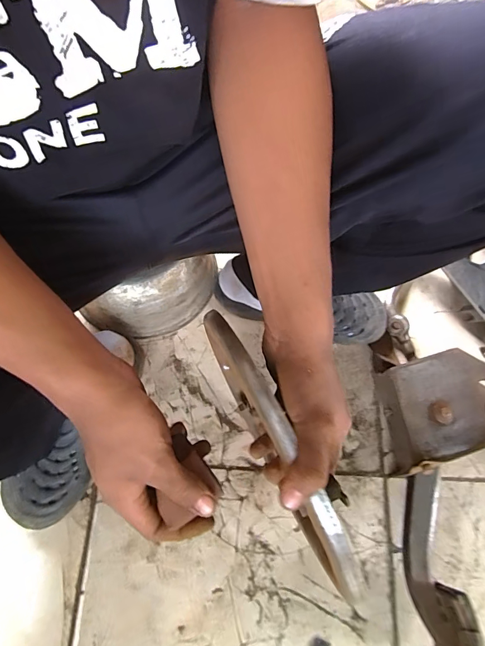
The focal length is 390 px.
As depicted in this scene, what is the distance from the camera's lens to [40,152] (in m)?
0.243

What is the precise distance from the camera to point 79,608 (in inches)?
18.79

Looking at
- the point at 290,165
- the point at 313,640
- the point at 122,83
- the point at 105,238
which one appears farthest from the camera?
the point at 313,640

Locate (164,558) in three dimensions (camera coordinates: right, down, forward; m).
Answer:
(-0.100, 0.304, 0.499)

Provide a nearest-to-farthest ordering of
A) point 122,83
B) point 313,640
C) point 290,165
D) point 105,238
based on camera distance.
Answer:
point 122,83 → point 290,165 → point 105,238 → point 313,640

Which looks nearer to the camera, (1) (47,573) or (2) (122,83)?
(2) (122,83)

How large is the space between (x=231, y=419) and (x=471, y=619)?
0.346 meters

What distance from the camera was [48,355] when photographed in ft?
0.830

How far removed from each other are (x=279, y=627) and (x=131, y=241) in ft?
1.604

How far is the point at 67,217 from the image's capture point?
0.334 m

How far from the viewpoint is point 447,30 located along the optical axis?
10.13 inches

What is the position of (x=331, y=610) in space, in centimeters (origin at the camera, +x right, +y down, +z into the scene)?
(11.2, 36.0, 48.4)

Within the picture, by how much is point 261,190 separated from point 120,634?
53.1cm

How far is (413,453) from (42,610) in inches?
19.65

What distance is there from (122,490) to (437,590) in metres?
0.397

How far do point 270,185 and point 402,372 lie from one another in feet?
1.222

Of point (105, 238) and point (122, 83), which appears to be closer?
point (122, 83)

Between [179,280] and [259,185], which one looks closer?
[259,185]

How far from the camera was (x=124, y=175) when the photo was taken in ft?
1.050

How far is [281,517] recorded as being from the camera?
0.523m

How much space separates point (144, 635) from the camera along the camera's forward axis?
18.39 inches

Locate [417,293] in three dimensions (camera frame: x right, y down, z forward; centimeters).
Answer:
(29.8, -5.0, 65.9)

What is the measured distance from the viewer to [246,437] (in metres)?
0.558
